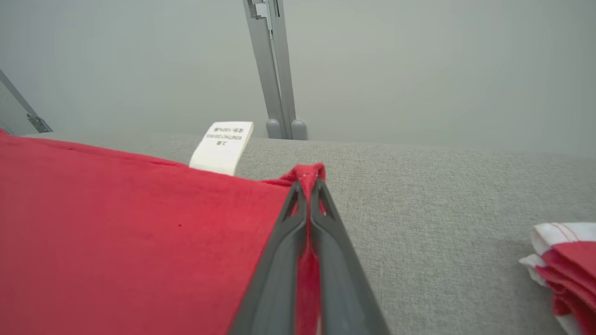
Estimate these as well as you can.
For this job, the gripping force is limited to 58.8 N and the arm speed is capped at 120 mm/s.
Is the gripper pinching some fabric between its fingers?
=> Yes, the gripper is pinching some fabric between its fingers.
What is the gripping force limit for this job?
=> The gripping force is limited to 58.8 N.
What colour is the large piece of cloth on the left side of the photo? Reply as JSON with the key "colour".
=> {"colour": "red"}
So how far away from us is pixel (48, 17) in this picture, in centimeters?
=> 57.3 cm
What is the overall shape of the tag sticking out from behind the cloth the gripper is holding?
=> Roughly rectangular
How far is the grey post @ (270, 69) from me, looking through this camera, in centimeters?
=> 52.8 cm
Work out how far pixel (316, 130) is from the camera's viewpoint. Use centimeters.
=> 60.3 cm
